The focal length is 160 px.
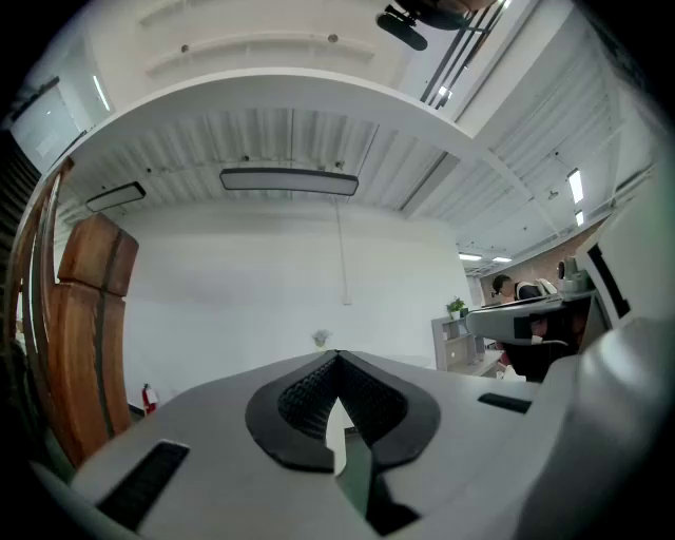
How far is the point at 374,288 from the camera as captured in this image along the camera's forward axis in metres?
1.73

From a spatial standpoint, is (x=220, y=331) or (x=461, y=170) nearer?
(x=220, y=331)

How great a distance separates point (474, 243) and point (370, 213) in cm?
346.3

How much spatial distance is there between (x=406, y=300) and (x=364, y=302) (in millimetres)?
541

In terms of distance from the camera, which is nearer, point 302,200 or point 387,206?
point 302,200

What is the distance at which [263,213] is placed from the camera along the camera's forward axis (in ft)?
5.72

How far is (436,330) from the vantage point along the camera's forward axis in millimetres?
1662

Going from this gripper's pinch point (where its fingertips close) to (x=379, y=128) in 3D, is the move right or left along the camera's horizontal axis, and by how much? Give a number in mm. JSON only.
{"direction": "right", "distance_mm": 351}

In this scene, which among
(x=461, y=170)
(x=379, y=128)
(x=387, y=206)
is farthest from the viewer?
(x=387, y=206)

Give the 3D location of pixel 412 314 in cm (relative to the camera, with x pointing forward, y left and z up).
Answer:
(172.2, -85.8, -52.0)

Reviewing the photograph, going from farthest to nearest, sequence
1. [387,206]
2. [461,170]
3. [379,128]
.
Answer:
[387,206]
[461,170]
[379,128]

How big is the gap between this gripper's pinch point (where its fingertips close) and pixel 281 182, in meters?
1.49

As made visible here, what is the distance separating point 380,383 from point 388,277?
1839 mm

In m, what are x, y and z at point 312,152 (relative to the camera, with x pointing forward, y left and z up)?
(1.343, 0.260, 1.159)

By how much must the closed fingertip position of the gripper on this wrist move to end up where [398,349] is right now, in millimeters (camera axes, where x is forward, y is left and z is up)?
(1423, -617, -792)

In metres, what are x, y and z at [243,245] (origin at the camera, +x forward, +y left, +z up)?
(1.553, 1.034, 0.270)

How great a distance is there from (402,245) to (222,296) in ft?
7.20

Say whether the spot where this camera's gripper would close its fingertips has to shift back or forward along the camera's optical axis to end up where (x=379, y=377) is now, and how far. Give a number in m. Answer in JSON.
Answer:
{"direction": "back", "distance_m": 0.040}

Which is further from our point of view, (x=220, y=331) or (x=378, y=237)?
(x=378, y=237)

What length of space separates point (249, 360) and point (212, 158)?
6.544 feet

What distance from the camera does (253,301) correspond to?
1389 millimetres

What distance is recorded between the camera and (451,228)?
2557 mm

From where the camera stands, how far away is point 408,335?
1616 millimetres

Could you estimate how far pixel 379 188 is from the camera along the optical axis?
1.87 m

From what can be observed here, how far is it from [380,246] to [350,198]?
29.91 inches

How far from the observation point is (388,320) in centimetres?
163.0

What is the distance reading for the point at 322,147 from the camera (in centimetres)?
130.0
